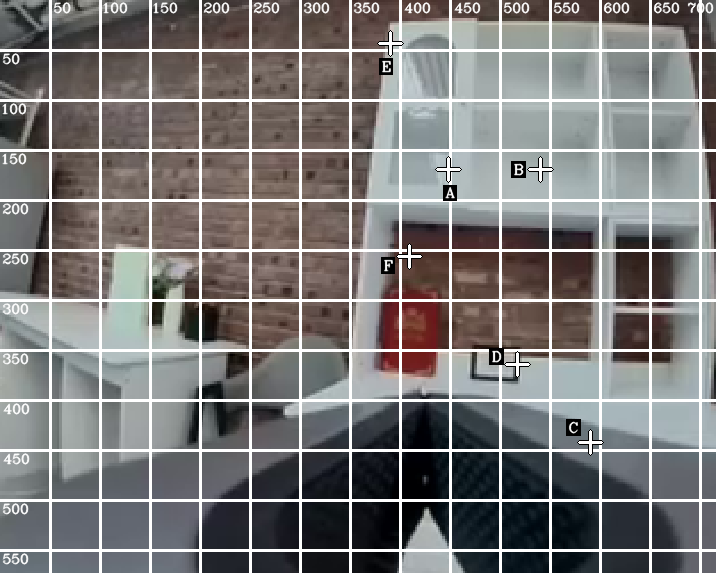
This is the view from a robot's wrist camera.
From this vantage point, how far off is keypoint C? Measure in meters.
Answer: Around 0.08 m.
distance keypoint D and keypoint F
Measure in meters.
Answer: Around 0.54 m.
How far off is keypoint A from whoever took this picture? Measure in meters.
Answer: Around 1.09 m.
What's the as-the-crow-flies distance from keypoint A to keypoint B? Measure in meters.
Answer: Around 0.40 m.
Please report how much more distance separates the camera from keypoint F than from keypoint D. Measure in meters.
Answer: Around 0.23 m.
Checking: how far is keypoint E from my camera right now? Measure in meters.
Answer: Around 1.18 m.
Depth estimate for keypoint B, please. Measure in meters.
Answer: Around 1.23 m.
